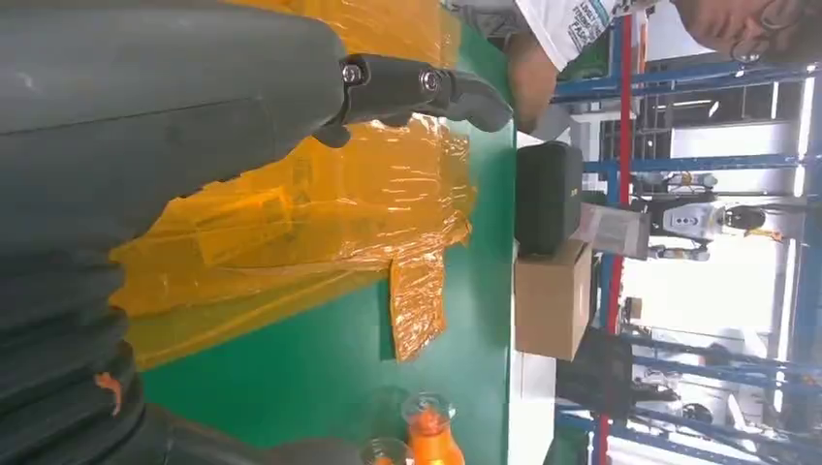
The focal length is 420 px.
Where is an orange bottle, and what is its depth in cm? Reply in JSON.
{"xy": [429, 412], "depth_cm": 48.2}
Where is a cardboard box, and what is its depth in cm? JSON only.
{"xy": [552, 280], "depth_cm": 82.9}
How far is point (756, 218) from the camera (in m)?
2.596
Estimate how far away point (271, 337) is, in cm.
31.1
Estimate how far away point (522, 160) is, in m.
0.835
